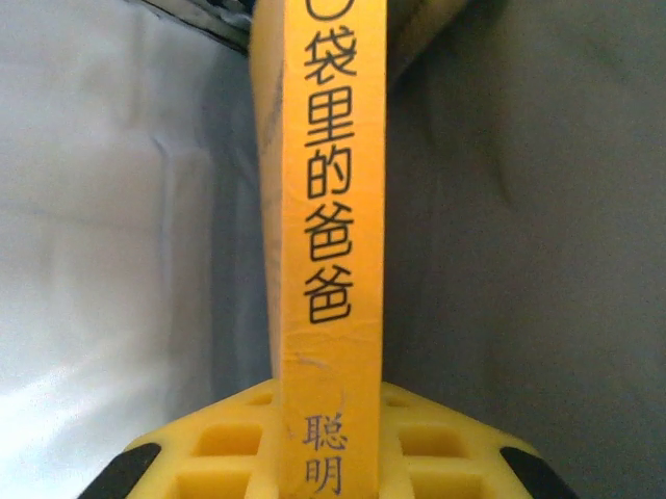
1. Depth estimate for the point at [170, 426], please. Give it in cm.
Roughly 6.8 cm from the viewpoint.
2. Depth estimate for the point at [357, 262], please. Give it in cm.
Roughly 5.5 cm from the viewpoint.
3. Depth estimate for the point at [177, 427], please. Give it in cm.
Roughly 6.8 cm from the viewpoint.
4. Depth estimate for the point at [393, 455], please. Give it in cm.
Roughly 6.1 cm from the viewpoint.
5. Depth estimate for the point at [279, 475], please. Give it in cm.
Roughly 5.3 cm from the viewpoint.
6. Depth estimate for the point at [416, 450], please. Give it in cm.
Roughly 7.1 cm from the viewpoint.
